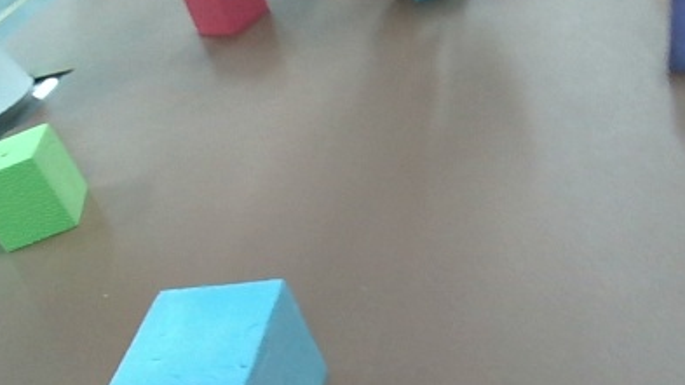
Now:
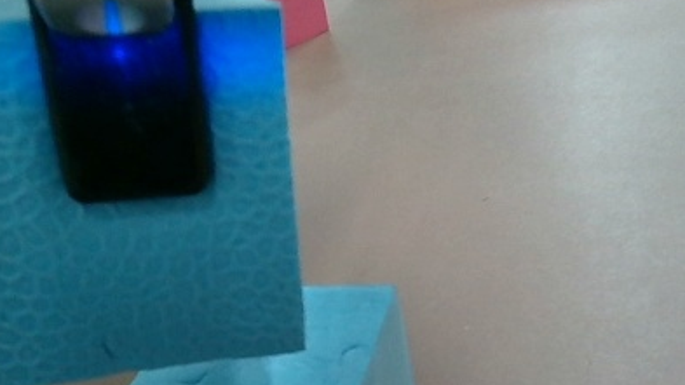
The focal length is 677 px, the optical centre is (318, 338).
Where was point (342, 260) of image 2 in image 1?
[278, 240]
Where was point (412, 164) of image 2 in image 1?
[334, 146]
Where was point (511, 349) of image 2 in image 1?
[395, 300]
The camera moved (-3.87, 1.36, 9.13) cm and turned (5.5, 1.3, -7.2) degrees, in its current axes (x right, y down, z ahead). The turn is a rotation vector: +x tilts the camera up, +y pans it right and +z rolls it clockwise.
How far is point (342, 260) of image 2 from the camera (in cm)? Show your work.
Match in image 1: (278, 240)
Lens distortion: small
With the camera's turn undone = (278, 240) rotated by (-5.5, -1.3, 7.2) degrees = (271, 300)
Disparity in x = 271 - 342 = -71 px
Pixels from centre = 271 - 318 = -47 px
Depth = (focal length * move right - pixels from centre * move ahead) / disparity = (677 * (-3.87) - (-47) * 9.13) / (-71) = (-2619.99 - (-429.11)) / (-71) = -2190.88 / (-71) = 30.9 cm
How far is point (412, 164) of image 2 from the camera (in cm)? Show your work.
Match in image 1: (334, 146)
Lens distortion: small
With the camera's turn undone = (334, 146) rotated by (-5.5, -1.3, 7.2) degrees = (338, 217)
Disparity in x = 338 - 412 = -74 px
Pixels from centre = 338 - 318 = 20 px
Depth = (focal length * move right - pixels from centre * move ahead) / disparity = (677 * (-3.87) - 20 * 9.13) / (-74) = (-2619.99 - 182.6) / (-74) = -2802.59 / (-74) = 37.9 cm
